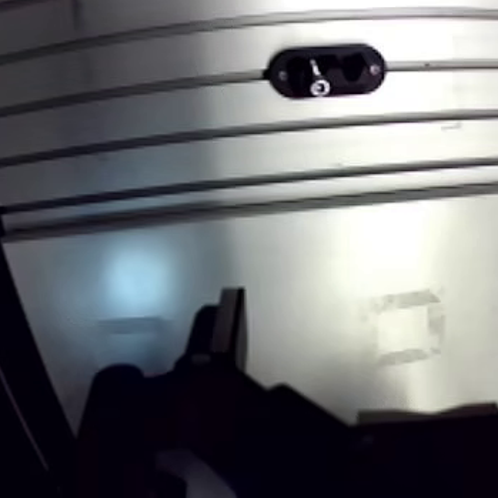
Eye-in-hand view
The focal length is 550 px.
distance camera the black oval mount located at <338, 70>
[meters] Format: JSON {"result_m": 0.452}
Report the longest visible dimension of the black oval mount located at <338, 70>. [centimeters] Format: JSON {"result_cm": 10.7}
